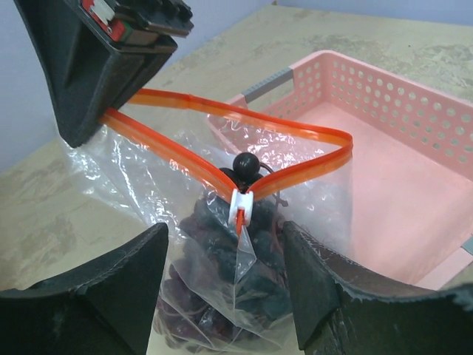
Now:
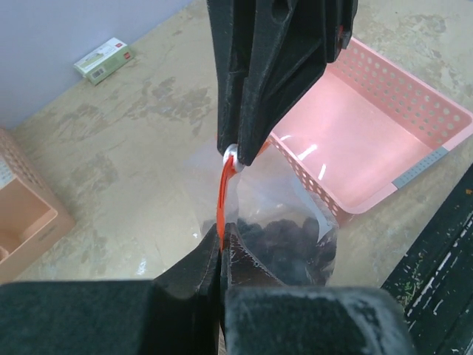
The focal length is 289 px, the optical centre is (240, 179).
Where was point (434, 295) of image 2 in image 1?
out of view
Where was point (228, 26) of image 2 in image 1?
moved
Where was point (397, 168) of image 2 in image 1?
[452, 223]
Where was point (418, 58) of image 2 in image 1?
[447, 88]
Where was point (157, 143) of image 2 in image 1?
hidden
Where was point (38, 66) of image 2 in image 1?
[10, 120]
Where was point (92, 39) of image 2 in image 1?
hidden
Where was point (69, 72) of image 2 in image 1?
[48, 125]
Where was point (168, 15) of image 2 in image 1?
hidden
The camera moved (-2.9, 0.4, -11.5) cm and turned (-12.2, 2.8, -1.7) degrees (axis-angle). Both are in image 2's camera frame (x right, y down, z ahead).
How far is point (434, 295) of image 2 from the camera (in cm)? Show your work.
Match in image 1: out of view, so can't triangulate
Depth by eye ≈ 33.3 cm
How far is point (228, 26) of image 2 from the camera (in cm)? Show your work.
Match in image 1: it moved, so can't triangulate
Depth by eye ≈ 13.5 cm
